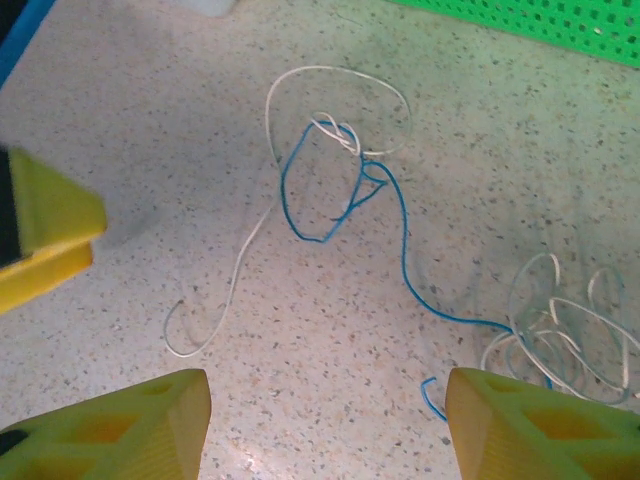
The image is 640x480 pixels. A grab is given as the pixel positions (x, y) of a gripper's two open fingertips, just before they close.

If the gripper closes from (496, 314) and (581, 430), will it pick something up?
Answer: No

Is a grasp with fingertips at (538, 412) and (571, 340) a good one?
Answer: Yes

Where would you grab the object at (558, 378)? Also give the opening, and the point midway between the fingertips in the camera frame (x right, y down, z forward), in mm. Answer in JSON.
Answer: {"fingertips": [[521, 395], [561, 343]], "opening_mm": 30, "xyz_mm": [99, 57, 175]}

